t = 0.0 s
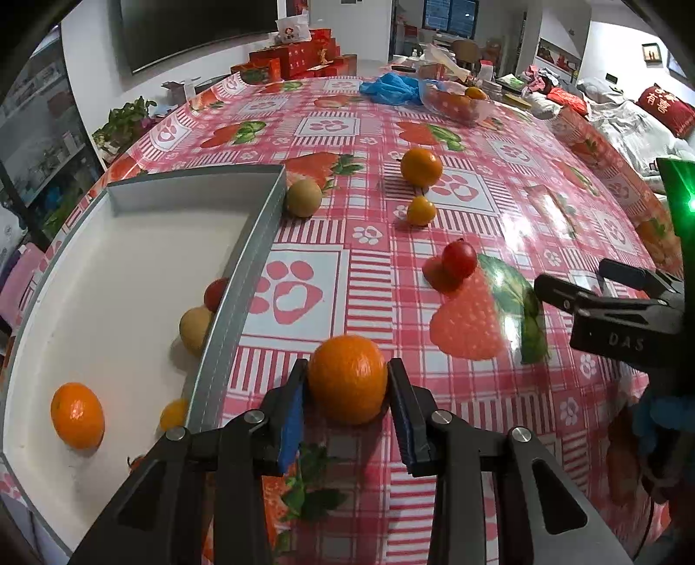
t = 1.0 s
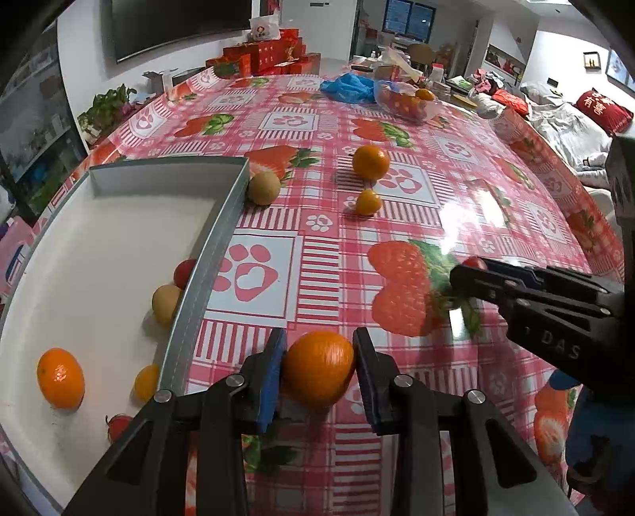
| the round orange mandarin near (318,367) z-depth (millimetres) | 93 |
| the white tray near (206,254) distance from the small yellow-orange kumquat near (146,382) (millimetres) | 78 |
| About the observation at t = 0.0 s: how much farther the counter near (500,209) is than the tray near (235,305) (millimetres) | 80 |
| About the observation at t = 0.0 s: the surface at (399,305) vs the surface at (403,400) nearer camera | surface at (403,400) |
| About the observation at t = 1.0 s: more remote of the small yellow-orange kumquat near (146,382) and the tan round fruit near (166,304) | tan round fruit |
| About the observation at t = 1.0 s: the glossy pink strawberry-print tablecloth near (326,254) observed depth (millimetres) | 169 |
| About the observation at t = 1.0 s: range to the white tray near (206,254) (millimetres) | 128 |
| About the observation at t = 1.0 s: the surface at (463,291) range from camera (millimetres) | 143 |
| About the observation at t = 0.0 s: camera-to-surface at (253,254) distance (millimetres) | 141 |
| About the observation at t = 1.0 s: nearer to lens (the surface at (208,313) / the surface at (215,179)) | surface at (208,313) |
